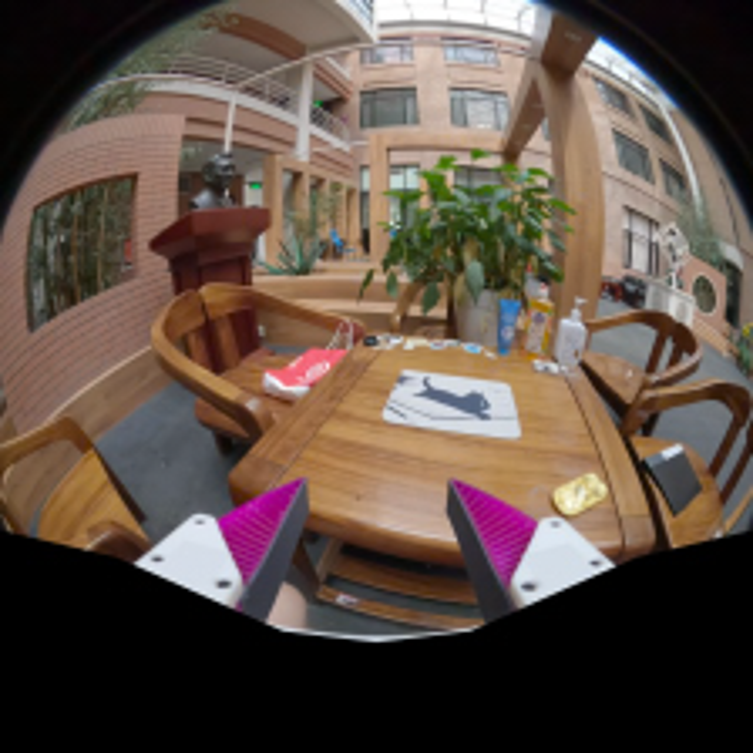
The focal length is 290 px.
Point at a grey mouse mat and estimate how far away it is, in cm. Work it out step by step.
Position in the image: (448, 411)
Edge pixels: (392, 395), (516, 412)
Apparent size = √((516 - 392)² + (412 - 395)²) = 125 px
Real size ≈ 25.7 cm
Depth = focal length × real size / apparent size = 290 × 25.7 / 125 = 59.6 cm
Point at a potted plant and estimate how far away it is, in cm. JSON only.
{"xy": [472, 236], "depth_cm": 106.2}
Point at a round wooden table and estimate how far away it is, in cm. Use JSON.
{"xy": [388, 489], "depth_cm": 38.5}
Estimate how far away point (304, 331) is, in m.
2.47
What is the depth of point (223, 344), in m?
1.07
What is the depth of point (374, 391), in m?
0.62
